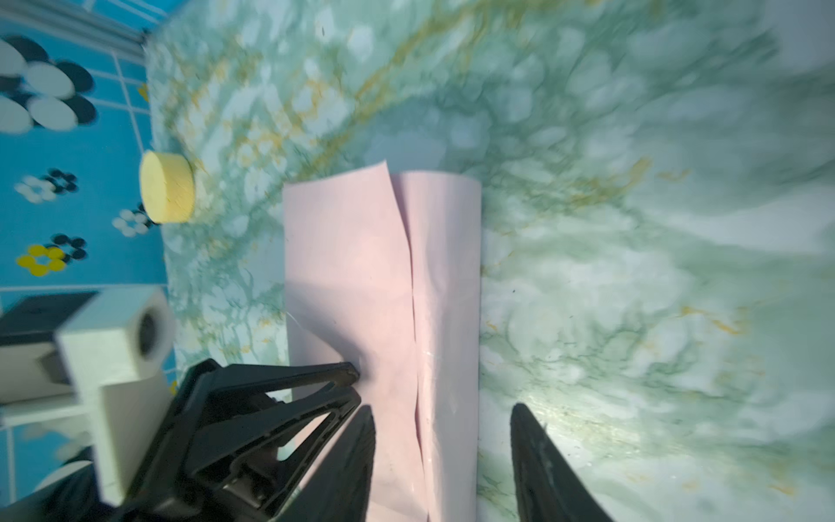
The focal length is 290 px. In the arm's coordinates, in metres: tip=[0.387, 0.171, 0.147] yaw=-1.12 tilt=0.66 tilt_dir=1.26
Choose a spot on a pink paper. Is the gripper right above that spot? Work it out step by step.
Pink paper: at (381, 234)
Where the gripper would land: (528, 324)
Offset right in the picture ≈ -0.060 m
Offset up in the picture ≈ 0.059 m
Picture right, in the arm's axes = (cos(yaw), sin(yaw)) = (cos(-1.12), sin(-1.12)) = (0.436, -0.900)
Picture up, in the arm's axes = (-sin(yaw), cos(yaw)) = (0.900, 0.436)
Move = offset right · picture right + offset up · picture up = -0.060 · (0.436, -0.900) + 0.059 · (0.900, 0.436) = (0.027, 0.080) m
Goal = tip + move = (0.387, 0.171) + (0.027, 0.080) = (0.414, 0.251) m
Distance to move = √(0.027² + 0.080²) = 0.084 m
Lined up (within 0.02 m)? 0.084 ≥ 0.02, so no
